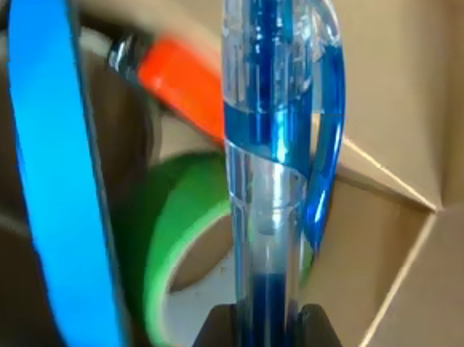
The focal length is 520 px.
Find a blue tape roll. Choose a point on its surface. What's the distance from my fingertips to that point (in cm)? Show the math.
Where the fingertips would meet: at (268, 330), depth ≈ 9.5 cm
Blue tape roll: at (60, 168), depth ≈ 17.2 cm
Ahead = object depth - fingertip depth = 17.2 - 9.5 = 7.7 cm
Right of the fingertips ≈ -7.0 cm
Down from the fingertips ≈ -2.6 cm
Distance = sqrt(ahead^2 + right^2 + down^2) = sqrt(7.7^2 + (-7.0)^2 + (-2.6)^2) = 10.7 cm
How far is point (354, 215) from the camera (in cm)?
26.2
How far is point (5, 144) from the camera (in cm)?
23.0
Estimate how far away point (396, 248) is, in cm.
23.5
